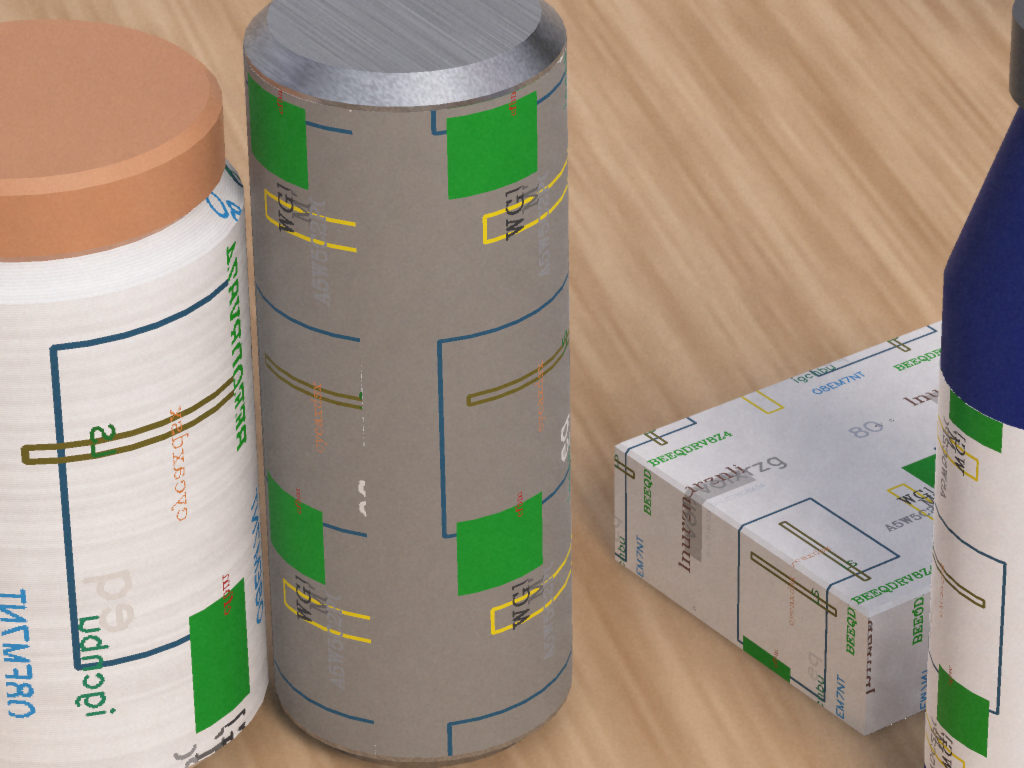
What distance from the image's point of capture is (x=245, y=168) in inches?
37.61

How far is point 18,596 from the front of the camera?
0.717 meters

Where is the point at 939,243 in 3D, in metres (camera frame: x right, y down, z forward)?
(0.091, -0.030, 0.920)

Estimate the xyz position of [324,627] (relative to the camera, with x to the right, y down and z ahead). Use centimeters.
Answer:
(-3.2, 4.2, 74.0)

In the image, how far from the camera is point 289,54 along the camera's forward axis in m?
0.694

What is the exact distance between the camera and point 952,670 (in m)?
0.704

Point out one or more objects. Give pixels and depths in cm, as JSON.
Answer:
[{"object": "box", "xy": [803, 524], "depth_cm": 77.1}]

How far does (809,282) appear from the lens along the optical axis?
0.905 meters

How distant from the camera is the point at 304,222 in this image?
70.1cm

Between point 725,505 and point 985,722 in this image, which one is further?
point 725,505

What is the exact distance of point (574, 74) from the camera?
99.4cm

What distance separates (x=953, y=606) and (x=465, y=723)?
0.095 m

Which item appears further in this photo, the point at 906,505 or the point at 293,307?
the point at 906,505

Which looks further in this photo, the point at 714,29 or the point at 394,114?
the point at 714,29

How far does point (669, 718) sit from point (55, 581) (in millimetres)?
118

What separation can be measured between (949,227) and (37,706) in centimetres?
27.8

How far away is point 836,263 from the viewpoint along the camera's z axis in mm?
912

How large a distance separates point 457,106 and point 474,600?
9.3 centimetres
